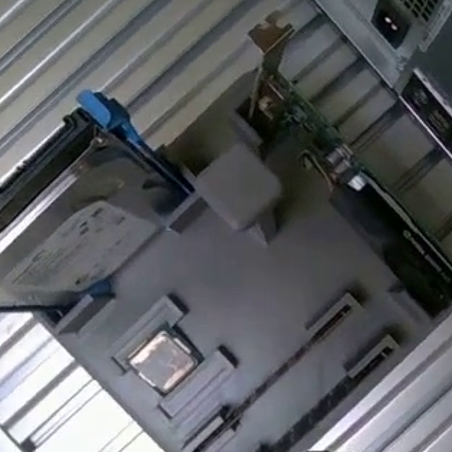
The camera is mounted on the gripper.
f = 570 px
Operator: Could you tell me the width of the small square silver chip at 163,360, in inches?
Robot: 1.3 in
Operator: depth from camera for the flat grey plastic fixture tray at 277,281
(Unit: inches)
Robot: 14.5 in
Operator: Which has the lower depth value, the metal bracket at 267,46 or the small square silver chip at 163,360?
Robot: The metal bracket
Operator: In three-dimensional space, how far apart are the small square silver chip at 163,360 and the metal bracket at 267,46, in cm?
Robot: 20.2 cm
